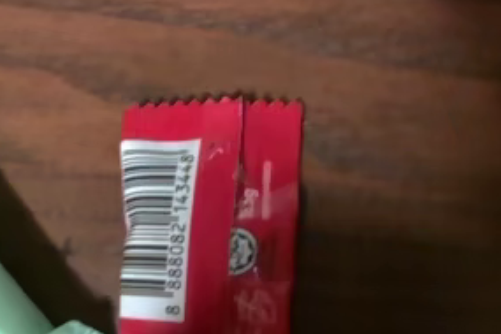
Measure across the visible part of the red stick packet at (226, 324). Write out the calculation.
Actual size ≈ 2.9 cm
Edges: (120, 321), (289, 326)
Size in pixels = √((289 - 120)² + (326 - 321)²) = 169 px
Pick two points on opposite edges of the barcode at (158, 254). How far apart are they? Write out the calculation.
Actual size ≈ 3.2 cm
Edges: (158, 318), (160, 143)
Size in pixels = √((160 - 158)² + (318 - 143)²) = 175 px
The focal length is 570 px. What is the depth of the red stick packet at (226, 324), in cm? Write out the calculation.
Depth = focal length × actual size / size in pixels = 570 × 2.9 / 169 = 9.8 cm
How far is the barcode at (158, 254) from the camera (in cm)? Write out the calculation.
Depth = focal length × actual size / size in pixels = 570 × 3.2 / 175 = 10.4 cm
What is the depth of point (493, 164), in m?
0.096
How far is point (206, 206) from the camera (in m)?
0.099
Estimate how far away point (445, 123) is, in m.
0.098
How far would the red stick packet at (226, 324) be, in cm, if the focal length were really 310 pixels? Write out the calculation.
Depth = focal length × actual size / size in pixels = 310 × 2.9 / 169 = 5.3 cm
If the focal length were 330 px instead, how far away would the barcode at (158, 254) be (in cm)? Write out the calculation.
Depth = focal length × actual size / size in pixels = 330 × 3.2 / 175 = 6.0 cm
